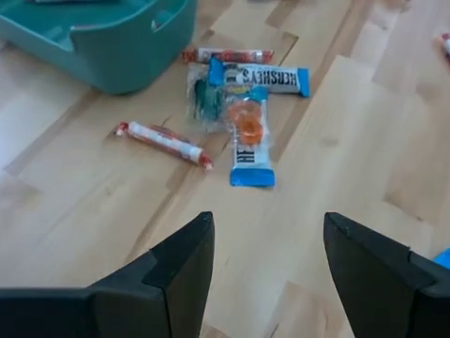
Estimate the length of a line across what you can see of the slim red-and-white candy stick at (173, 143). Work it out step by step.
Physical span ≈ 7.7 cm
Endpoints: (120, 123), (209, 158)
Apparent span = √((209 - 120)² + (158 - 123)²) = 96 px
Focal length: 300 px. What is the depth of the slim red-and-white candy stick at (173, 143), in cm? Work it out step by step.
Depth = focal length × physical span / apparent span = 300 × 7.7 / 96 = 24.1 cm
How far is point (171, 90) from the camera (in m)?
0.27
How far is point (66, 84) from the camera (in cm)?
26.3
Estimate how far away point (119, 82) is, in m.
0.24
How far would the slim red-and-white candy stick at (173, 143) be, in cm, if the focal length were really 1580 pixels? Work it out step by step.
Depth = focal length × physical span / apparent span = 1580 × 7.7 / 96 = 126.7 cm
